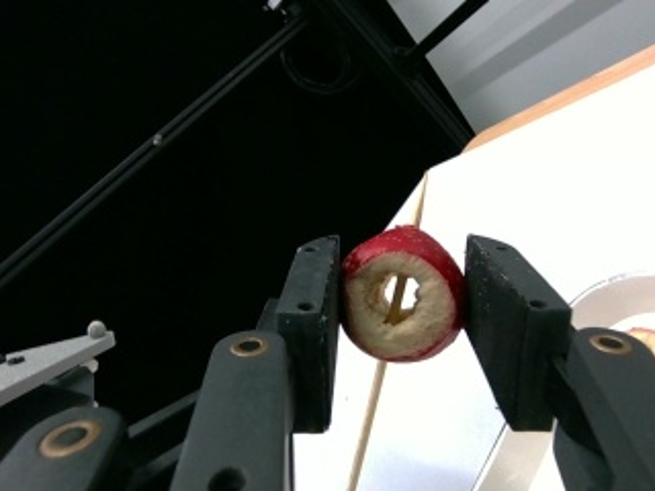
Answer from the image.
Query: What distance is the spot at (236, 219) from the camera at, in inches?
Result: Looks like 48.7 inches.
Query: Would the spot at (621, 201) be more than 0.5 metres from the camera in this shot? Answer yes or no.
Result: No
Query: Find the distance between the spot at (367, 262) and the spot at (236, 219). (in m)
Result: Around 1.186 metres, point to point.
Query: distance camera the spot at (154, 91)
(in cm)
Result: About 117.8 centimetres from the camera.
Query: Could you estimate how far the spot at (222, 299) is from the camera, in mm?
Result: 1204 millimetres or so.
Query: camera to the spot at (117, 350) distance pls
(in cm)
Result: About 109.7 centimetres from the camera.
